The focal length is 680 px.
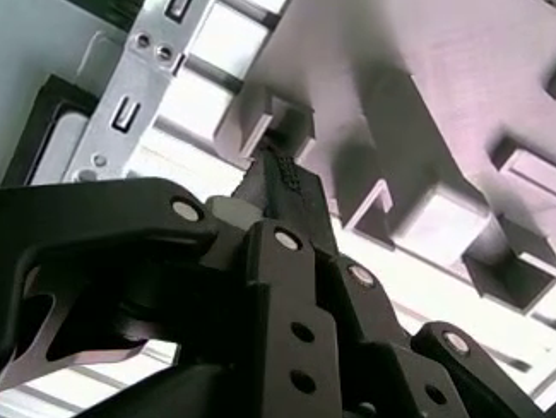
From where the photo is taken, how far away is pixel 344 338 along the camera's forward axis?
0.11 m

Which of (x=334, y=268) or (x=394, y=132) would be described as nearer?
(x=334, y=268)

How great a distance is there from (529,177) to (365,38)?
122 millimetres

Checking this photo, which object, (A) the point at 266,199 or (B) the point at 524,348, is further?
(B) the point at 524,348

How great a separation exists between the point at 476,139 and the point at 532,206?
59 millimetres

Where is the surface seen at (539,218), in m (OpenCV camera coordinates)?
(0.155, 0.006, 0.412)

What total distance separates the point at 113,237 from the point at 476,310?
0.39m

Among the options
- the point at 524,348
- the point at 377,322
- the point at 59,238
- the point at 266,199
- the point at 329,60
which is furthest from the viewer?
the point at 524,348

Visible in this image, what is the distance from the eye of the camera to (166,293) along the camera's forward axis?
4.27 inches

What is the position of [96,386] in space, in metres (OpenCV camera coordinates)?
(-0.127, 0.124, 0.461)

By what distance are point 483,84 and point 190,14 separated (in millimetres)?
228

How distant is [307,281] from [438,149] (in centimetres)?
18.1

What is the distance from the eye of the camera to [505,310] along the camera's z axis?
1.493 ft

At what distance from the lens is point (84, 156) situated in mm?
206

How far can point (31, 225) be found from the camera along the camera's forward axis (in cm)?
9.3

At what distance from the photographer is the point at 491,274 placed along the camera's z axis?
421 mm

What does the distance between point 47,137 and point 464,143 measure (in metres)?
0.25

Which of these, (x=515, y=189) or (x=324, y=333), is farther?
(x=515, y=189)

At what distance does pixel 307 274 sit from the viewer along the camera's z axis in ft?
0.37

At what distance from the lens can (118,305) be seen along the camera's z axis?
0.11 m

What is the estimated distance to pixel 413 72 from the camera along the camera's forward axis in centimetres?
36.6

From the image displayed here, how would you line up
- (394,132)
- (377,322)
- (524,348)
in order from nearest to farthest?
1. (377,322)
2. (394,132)
3. (524,348)

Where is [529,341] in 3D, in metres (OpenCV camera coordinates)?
(0.171, 0.090, 0.468)
